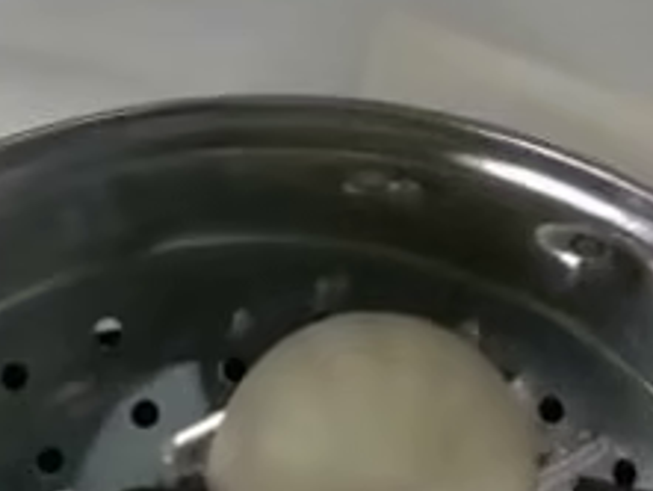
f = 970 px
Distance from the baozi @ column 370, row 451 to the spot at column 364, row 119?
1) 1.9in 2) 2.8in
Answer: 2
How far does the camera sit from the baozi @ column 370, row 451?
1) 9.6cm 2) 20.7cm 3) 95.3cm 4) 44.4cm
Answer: 2
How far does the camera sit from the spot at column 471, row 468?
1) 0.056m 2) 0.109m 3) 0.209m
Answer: 3
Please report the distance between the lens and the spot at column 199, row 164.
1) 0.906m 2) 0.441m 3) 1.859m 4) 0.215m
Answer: 4
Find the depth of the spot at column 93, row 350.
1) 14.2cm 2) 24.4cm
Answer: 2
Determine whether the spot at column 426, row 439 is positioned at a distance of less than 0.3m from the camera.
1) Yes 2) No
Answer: 1
